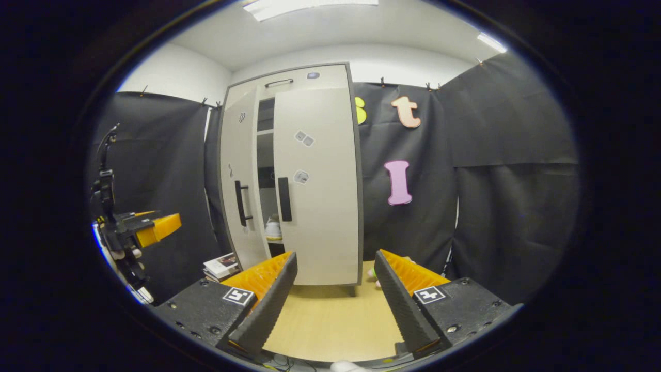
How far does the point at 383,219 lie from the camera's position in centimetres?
104.7

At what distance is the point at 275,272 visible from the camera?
0.108 meters

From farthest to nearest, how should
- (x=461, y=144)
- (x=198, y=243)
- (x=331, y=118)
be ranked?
(x=198, y=243), (x=461, y=144), (x=331, y=118)

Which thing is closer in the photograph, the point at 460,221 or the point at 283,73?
the point at 283,73

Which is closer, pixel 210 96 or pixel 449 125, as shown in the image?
pixel 449 125

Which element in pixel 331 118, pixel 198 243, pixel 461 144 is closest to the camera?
pixel 331 118

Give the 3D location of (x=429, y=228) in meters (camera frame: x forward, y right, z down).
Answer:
(0.986, 0.684, 0.305)

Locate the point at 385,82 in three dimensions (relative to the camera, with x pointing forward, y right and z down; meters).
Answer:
(1.020, 0.433, -0.989)

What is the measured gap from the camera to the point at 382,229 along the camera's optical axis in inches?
41.29

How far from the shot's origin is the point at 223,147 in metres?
0.514

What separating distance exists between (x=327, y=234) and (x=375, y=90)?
122.5 cm

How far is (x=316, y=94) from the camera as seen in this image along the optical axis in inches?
18.76

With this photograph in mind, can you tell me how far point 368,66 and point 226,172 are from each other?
4.793 feet

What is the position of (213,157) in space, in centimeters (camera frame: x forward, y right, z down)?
(112.2, -101.0, -31.7)

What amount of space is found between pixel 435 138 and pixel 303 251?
1136 mm

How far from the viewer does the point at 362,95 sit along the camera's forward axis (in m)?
1.055

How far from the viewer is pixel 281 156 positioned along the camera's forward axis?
49.2cm

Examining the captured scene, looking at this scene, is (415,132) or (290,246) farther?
(415,132)

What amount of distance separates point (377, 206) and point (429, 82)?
4.130ft

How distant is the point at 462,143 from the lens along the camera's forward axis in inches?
30.36

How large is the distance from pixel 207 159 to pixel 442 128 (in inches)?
75.23

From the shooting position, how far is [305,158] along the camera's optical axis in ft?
1.624

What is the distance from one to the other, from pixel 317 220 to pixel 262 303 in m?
0.449
